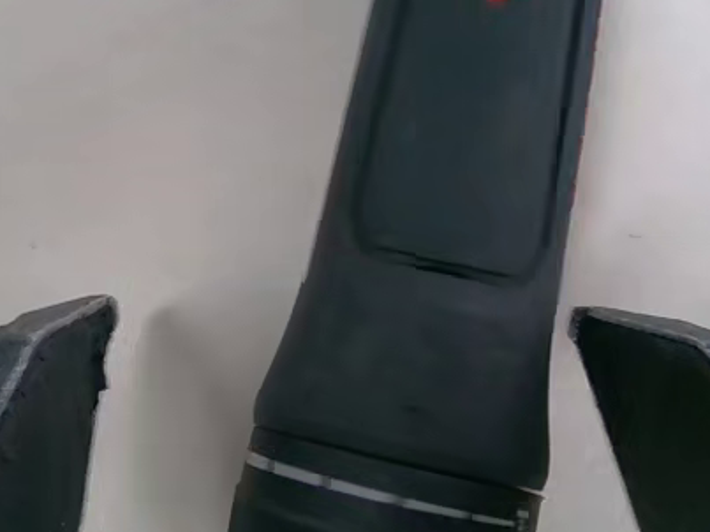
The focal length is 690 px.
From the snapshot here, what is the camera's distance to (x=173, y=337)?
106 mm

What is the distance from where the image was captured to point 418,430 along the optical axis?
0.082 metres

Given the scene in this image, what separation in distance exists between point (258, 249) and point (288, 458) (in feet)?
0.122

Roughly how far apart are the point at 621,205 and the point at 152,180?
2.95 inches

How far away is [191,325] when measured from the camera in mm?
106

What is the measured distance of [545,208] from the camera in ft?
0.296

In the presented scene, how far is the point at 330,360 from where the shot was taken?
8.4 cm

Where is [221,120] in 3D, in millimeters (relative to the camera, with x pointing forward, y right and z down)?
(114, -22, -24)

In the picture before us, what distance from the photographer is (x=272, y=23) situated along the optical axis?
11.8 cm

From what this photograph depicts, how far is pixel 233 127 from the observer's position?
11.4 cm

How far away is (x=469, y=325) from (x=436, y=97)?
30 millimetres

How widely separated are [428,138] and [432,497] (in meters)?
0.044

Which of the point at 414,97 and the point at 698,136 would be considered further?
the point at 698,136

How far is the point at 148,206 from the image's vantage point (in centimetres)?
11.0

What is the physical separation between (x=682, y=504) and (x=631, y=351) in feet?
0.061

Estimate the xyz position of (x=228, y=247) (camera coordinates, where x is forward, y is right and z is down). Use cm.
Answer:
(10.9, -2.0, -0.3)

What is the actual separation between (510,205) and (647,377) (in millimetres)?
27

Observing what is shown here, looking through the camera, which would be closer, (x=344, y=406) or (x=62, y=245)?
(x=344, y=406)

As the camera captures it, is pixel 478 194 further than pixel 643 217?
No

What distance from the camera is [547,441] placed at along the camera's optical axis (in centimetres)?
8.8

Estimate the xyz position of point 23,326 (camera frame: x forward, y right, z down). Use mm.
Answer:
(79, -39, 7)
